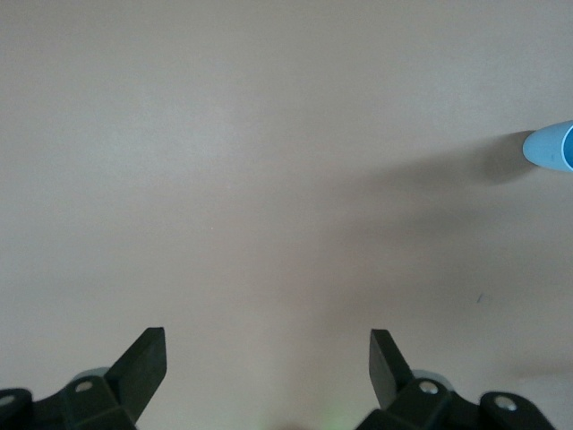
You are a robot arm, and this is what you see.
Say whether the surface at (100, 108) is located less than 40 inches from the camera that shot this. yep
From this vantage point, how far off is the surface at (252, 417) in inches? I'd say 26.6 inches.
Tell me how far into the scene the surface at (125, 335) sits, measured from the camera. (Unit: inches) 25.5 inches from the camera.
